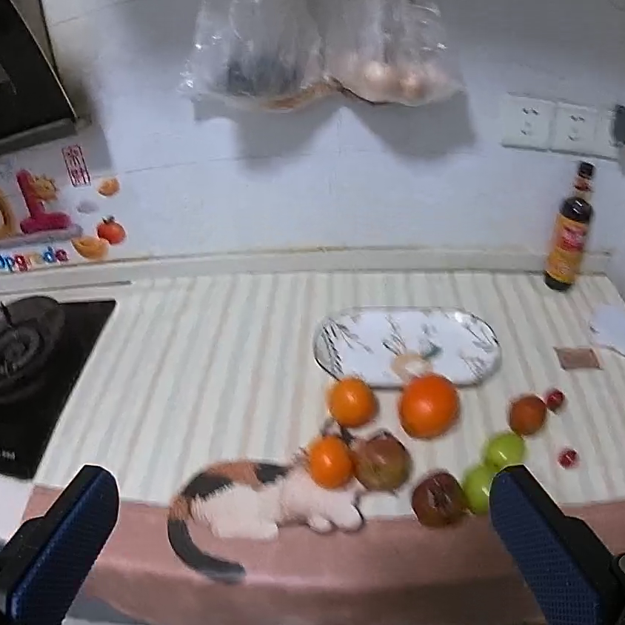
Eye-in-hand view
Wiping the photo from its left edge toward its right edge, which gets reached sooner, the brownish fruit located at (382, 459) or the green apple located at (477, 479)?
the brownish fruit

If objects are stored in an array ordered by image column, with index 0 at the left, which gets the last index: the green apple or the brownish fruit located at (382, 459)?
the green apple

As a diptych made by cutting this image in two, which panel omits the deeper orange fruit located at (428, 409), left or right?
left

